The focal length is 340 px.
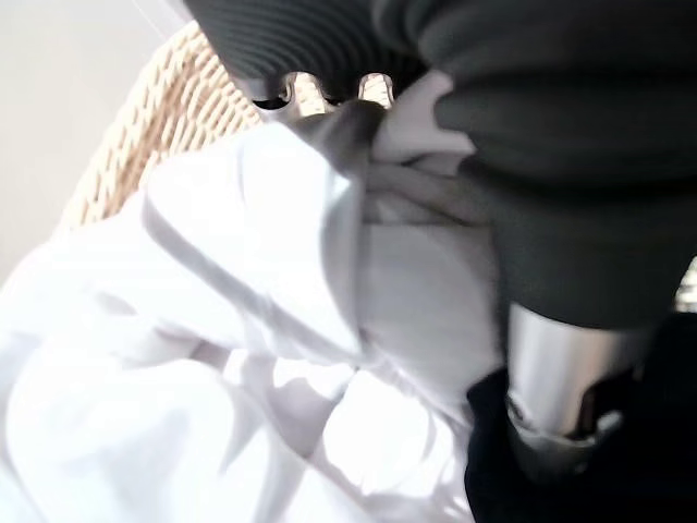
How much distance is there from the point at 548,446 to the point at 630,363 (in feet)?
0.10

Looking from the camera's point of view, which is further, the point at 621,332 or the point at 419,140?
the point at 419,140

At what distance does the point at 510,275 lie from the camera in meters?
0.07

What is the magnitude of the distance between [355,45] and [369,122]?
0.03 metres

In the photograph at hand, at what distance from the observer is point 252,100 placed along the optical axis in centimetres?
9.9

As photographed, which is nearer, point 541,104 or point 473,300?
point 541,104

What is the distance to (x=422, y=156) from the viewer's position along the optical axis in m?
0.09

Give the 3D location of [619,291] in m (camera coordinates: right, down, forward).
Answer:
(0.046, 0.002, 0.060)

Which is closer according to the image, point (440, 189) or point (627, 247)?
point (627, 247)

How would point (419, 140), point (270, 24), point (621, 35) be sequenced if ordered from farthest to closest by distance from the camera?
point (419, 140), point (270, 24), point (621, 35)

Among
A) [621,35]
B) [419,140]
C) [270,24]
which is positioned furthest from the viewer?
[419,140]

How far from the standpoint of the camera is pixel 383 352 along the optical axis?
95 mm

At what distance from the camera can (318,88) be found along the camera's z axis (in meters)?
0.09

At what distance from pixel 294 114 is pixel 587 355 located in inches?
4.02

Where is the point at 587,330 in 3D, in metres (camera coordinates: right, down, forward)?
(0.045, 0.010, 0.067)

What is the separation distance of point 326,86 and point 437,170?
3.6cm

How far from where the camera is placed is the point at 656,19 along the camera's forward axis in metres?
0.04

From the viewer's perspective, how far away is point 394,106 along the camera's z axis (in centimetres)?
9.2

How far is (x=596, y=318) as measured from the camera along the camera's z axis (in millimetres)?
64

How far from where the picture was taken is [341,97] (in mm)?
95

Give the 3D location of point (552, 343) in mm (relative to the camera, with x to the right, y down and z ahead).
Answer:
(41, 13, 72)

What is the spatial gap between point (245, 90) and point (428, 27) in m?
0.06
